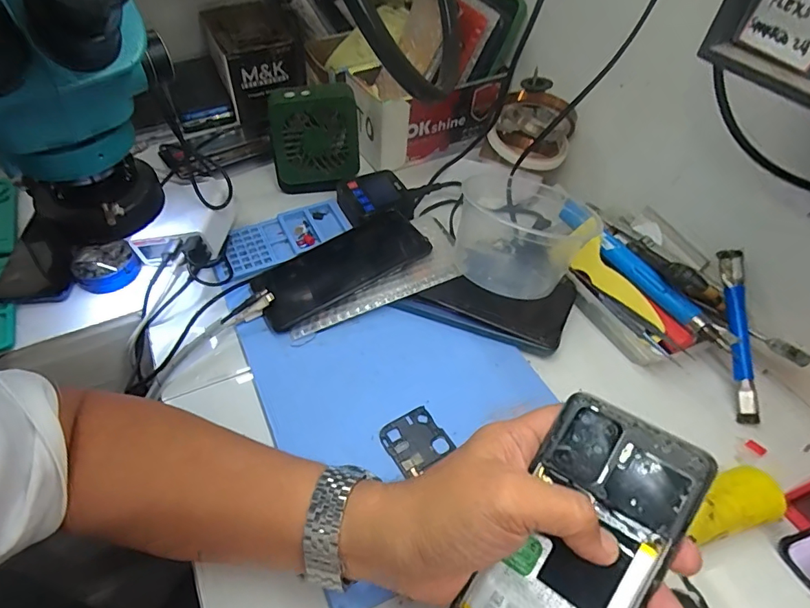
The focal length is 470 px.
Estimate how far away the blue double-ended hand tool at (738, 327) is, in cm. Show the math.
Edge pixels: (729, 250), (747, 424)
Actual size parallel to the image plane ≈ 14.2 cm
Apparent size = √((747 - 729)² + (424 - 250)²) = 175 px
Distance from the camera = focal length · actual size / apparent size = 470 · 14.2 / 175 = 38.1 cm
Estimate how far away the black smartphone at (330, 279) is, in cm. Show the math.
Edge pixels: (262, 315), (419, 231)
Actual size parallel to the image plane ≈ 17.2 cm
Apparent size = √((419 - 262)² + (315 - 231)²) = 178 px
Distance from the camera = focal length · actual size / apparent size = 470 · 17.2 / 178 = 45.4 cm
